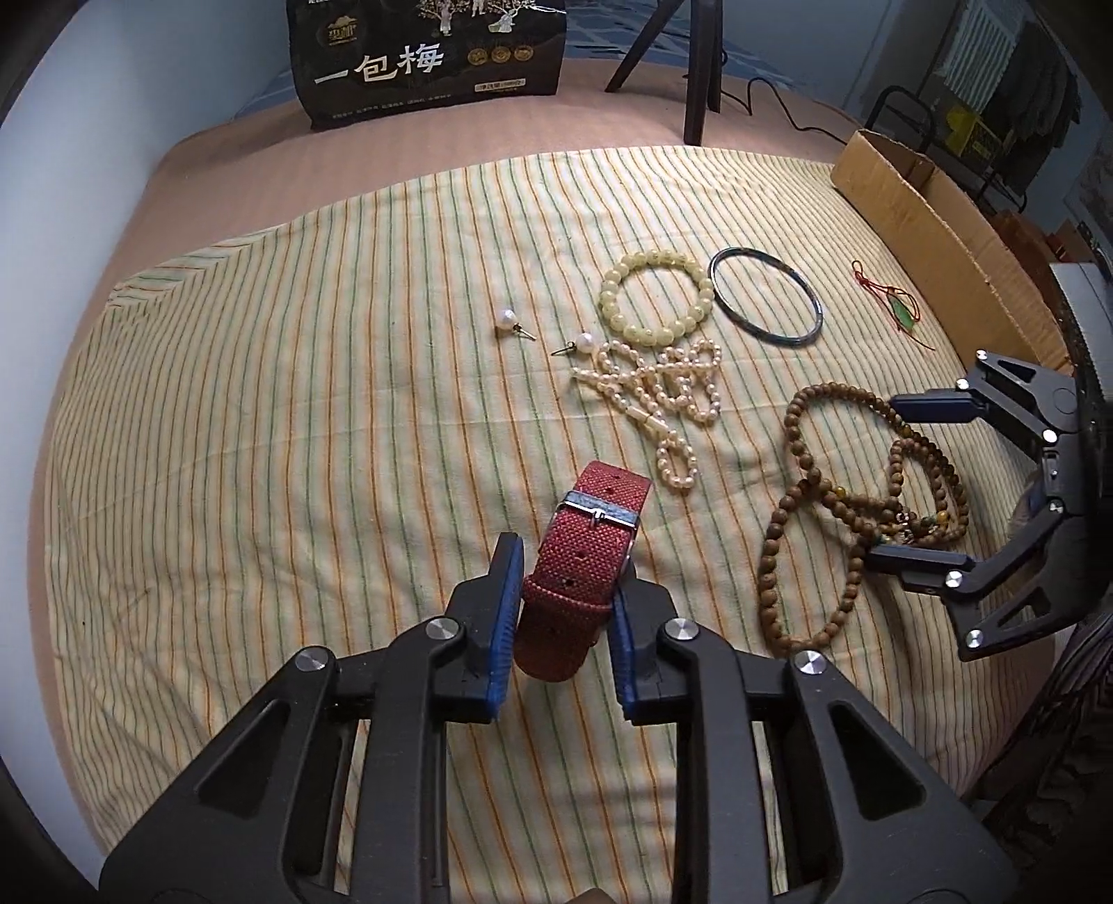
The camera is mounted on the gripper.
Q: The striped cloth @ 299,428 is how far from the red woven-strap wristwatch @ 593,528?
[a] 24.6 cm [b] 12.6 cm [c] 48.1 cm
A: b
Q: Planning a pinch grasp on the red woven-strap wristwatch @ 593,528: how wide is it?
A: 1.9 cm
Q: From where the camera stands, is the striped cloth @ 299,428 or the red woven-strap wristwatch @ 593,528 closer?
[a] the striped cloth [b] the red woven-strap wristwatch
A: b
